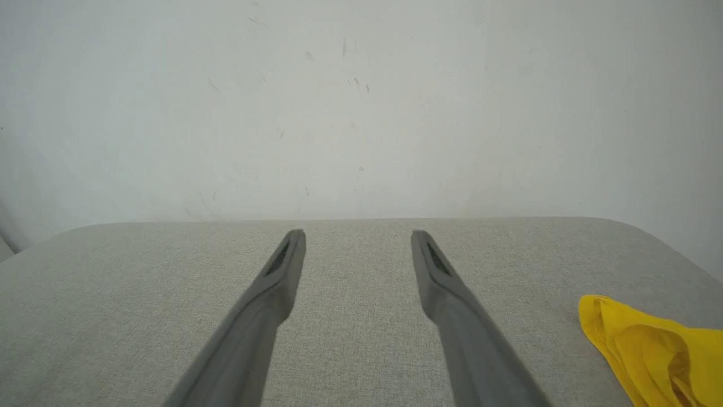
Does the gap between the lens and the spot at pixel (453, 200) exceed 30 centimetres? yes
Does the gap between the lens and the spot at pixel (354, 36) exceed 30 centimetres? yes
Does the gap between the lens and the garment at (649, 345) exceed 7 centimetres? yes
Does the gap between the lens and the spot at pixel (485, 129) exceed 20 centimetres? yes
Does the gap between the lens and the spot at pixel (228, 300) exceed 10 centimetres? yes
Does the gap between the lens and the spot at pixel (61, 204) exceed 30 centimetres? yes
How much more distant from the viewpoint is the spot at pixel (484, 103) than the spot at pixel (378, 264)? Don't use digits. sixteen centimetres
